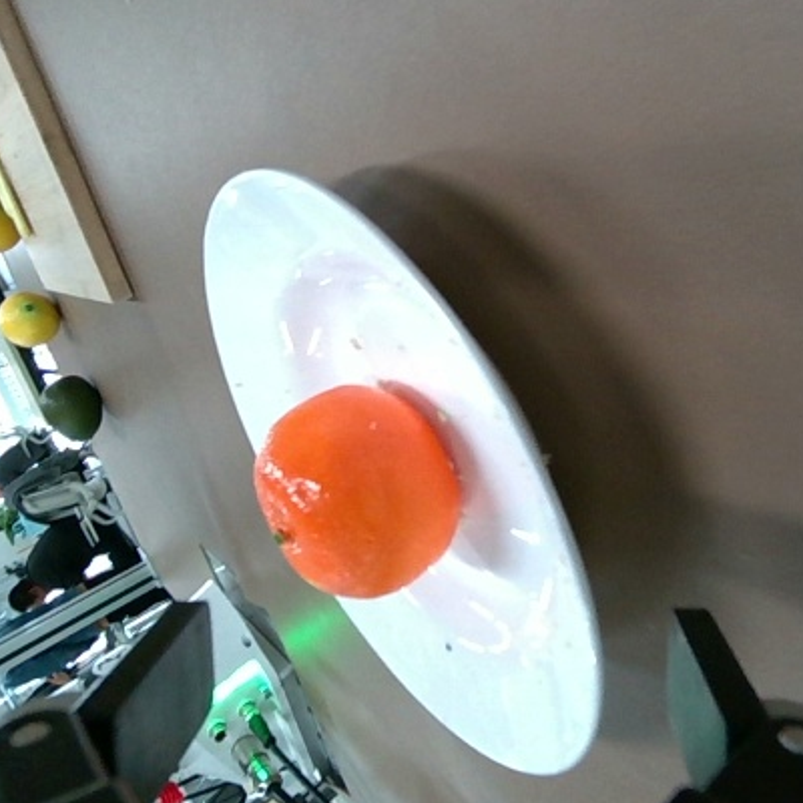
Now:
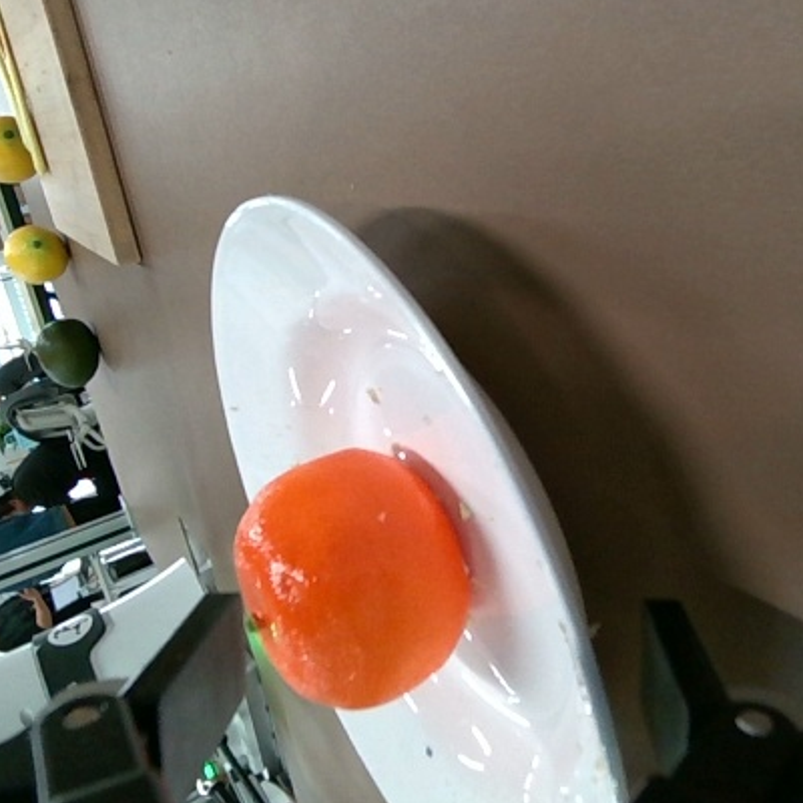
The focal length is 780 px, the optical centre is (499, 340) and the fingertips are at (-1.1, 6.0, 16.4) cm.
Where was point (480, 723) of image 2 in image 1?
[485, 613]
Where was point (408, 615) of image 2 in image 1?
[408, 504]
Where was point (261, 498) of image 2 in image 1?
[271, 435]
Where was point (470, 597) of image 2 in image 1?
[460, 493]
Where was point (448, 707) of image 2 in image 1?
[459, 606]
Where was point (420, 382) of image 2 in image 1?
[392, 312]
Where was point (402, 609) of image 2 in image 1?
[402, 499]
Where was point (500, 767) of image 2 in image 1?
[505, 646]
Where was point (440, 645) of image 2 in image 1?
[440, 529]
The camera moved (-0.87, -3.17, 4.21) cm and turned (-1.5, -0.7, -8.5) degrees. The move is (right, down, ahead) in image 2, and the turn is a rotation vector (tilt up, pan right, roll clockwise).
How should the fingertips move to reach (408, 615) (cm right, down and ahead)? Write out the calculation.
In image 1: (408, 504)
Lens distortion: small
Corrected for the turn = (408, 504) rotated by (1.5, 0.7, 8.5) degrees = (396, 468)
Parallax in y = 468 − 615 = -147 px
Pixels from centre = 468 − 340 = 128 px
Depth = (focal length × move down − pixels from centre × move ahead) / parallax = (780 × (-3.17) − 128 × 4.21) / (-147) = (-2472.6 − 538.88) / (-147) = -3011.48 / (-147) = 20.5 cm
Right of the camera = (x − centre x) × depth / focal length = (408 − 499) × 20.5 / 780 = -2.4 cm
Down from the camera = (y − centre y) × depth / focal length = (615 − 340) × 20.5 / 780 = 7.2 cm
From the fingertips = (right, down, depth) − fingertips = (-2.4, 7.2, 20.5) − (-1.1, 6.0, 16.4) = (-1.3, 1.2, 4.1) cm
Between the fingers? no
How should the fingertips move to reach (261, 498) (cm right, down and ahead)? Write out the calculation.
In image 1: (271, 435)
Lens distortion: small
Corrected for the turn = (271, 435) rotated by (1.5, 0.7, 8.5) degrees = (272, 380)
Parallax in y = 380 − 498 = -118 px
Pixels from centre = 380 − 340 = 40 px
Depth = (focal length × move down − pixels from centre × move ahead) / parallax = (780 × (-3.17) − 40 × 4.21) / (-118) = (-2472.6 − 168.4) / (-118) = -2641 / (-118) = 22.4 cm
Right of the camera = (x − centre x) × depth / focal length = (261 − 499) × 22.4 / 780 = -6.8 cm
Down from the camera = (y − centre y) × depth / focal length = (498 − 340) × 22.4 / 780 = 4.5 cm
From the fingertips = (right, down, depth) − fingertips = (-6.8, 4.5, 22.4) − (-1.1, 6.0, 16.4) = (-5.7, -1.5, 6.0) cm
Between the fingers? no
